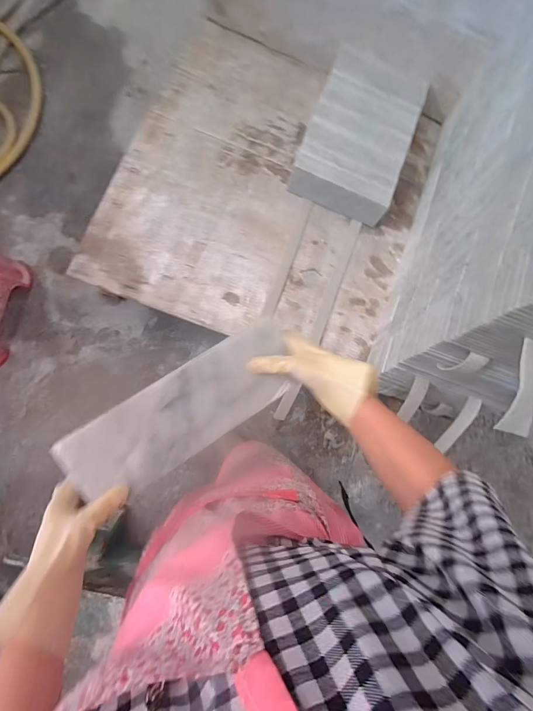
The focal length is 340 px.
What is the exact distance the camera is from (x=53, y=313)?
1184mm

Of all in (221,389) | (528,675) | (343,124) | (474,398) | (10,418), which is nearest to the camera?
(528,675)

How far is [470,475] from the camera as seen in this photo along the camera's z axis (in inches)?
11.71

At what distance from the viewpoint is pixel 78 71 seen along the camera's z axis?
1326 millimetres

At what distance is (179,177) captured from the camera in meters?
1.04

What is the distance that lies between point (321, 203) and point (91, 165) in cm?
83.3

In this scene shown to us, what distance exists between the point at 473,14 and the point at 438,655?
4.600 feet

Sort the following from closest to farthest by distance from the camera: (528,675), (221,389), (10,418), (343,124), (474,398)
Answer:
1. (528,675)
2. (221,389)
3. (474,398)
4. (343,124)
5. (10,418)

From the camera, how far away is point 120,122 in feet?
4.33

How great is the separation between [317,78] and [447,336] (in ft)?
3.52

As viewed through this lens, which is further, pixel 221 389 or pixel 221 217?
pixel 221 217

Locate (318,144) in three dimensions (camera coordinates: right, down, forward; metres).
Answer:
(0.149, -0.608, 0.975)

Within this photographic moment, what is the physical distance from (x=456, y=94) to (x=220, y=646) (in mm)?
1468

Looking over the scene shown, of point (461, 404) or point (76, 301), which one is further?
point (76, 301)

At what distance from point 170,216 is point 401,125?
0.76 metres

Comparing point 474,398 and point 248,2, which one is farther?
point 248,2

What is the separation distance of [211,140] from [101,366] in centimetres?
83.1

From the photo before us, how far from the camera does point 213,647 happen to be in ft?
0.61

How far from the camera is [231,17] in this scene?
1.12 meters

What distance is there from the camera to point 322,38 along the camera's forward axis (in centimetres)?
109.1

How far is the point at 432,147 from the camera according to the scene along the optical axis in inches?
45.47

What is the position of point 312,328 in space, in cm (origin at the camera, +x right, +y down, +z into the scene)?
(13.8, -8.0, 102.2)

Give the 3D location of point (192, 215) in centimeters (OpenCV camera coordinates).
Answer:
(-22.2, -42.1, 101.8)
